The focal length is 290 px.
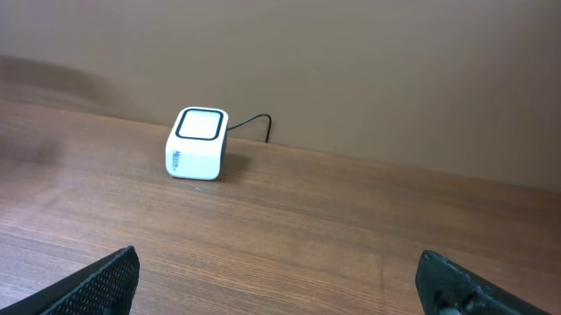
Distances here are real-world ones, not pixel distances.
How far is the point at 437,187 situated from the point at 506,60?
24.6 cm

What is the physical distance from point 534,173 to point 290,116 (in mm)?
498

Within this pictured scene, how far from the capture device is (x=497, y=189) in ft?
1.830

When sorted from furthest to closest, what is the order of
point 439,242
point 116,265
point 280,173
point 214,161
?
point 280,173 → point 214,161 → point 439,242 → point 116,265

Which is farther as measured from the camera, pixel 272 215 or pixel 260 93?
pixel 260 93

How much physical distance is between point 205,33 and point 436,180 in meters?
0.540

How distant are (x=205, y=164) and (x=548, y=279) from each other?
484mm

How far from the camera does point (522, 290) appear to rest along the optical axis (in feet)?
1.098

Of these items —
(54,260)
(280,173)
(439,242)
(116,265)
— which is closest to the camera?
(116,265)

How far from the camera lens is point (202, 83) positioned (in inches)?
24.15

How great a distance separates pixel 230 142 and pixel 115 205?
0.907 feet

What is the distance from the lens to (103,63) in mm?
635

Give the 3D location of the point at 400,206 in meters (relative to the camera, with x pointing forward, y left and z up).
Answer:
(0.467, -0.193, -0.080)

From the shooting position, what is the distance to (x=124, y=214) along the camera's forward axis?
0.382 m

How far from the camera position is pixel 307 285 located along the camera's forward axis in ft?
1.018

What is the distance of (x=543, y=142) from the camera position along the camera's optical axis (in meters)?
0.543

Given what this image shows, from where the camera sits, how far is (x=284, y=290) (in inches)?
11.87

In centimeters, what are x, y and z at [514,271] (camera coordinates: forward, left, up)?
(36.2, -29.4, -14.4)

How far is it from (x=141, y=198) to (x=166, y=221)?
6.8 centimetres

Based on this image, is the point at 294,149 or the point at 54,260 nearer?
the point at 54,260

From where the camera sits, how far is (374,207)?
1.507 feet

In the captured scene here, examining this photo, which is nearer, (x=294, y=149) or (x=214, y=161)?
(x=214, y=161)

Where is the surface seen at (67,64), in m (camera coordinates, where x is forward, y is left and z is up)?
(0.652, 0.490, 0.214)
